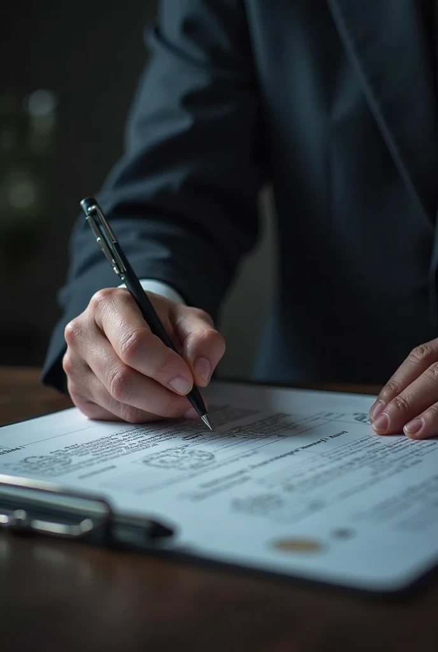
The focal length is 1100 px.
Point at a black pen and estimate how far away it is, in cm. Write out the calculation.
Pixel: (133, 285)
Edges: (84, 198), (211, 430)
Size in pixels = sqrt((211 - 84)^2 + (430 - 198)^2) = 264 px
Real size: about 13.5 cm
Depth = focal length * real size / size in pixels = 1100 * 13.5 / 264 = 56.2 cm
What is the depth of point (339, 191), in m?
0.741
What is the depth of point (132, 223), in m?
0.695
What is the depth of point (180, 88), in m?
0.753
